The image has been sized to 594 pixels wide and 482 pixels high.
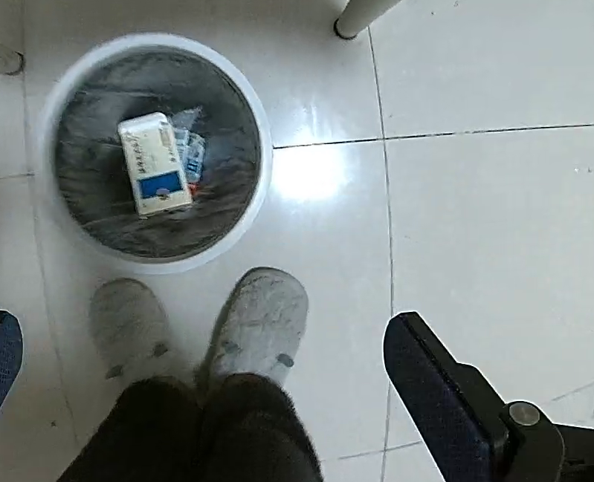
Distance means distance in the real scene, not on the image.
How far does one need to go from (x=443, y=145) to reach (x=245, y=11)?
407 mm

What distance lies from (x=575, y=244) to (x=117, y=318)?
2.998 ft

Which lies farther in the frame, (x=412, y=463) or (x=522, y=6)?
(x=412, y=463)

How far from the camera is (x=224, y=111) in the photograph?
53.2cm

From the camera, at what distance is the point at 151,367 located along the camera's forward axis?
684 millimetres

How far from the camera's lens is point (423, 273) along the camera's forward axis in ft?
2.632

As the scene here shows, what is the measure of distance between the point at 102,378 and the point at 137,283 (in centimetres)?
20.2

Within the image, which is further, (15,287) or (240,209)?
(15,287)

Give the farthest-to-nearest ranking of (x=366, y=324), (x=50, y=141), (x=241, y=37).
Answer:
(x=366, y=324) > (x=241, y=37) > (x=50, y=141)

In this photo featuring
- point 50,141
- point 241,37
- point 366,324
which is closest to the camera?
point 50,141

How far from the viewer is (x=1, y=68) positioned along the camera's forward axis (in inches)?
23.01

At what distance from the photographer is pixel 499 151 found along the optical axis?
78.6 centimetres

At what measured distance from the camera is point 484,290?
32.74 inches

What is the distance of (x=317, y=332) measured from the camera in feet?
2.594

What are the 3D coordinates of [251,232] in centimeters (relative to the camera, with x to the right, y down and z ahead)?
(-7.4, -1.4, 74.1)

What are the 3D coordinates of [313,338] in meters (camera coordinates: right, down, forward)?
(0.032, 0.170, 0.792)

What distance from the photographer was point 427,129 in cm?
75.6

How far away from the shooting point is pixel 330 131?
2.393 feet

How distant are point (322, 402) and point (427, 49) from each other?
0.659 m

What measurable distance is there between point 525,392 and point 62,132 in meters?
1.020

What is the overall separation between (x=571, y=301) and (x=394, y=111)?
23.18 inches

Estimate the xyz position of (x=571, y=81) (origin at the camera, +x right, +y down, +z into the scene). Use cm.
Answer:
(59.2, -30.1, 79.0)

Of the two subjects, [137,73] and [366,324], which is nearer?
[137,73]
